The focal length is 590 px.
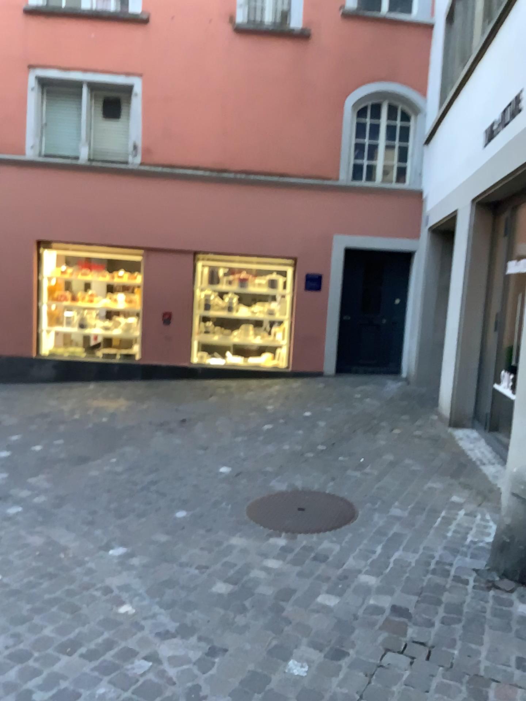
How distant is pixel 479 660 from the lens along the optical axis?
7.38ft

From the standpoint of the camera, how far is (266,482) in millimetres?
4430

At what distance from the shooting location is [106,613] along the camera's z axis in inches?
100

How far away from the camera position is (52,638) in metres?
2.34

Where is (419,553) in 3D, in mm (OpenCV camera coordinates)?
(856, 1145, 3188)

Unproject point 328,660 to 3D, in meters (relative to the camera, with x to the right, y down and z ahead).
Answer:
(0.26, 1.22, 2.25)

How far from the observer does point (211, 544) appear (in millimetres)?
3299

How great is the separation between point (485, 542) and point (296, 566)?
3.75ft

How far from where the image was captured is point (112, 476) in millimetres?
4523

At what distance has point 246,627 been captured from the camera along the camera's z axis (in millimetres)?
2469

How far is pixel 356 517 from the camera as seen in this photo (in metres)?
3.70

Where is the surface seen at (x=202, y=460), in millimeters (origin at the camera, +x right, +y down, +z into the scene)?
(-503, 997, 4977)

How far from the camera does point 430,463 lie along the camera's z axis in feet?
16.2

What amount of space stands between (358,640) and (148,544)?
139 centimetres
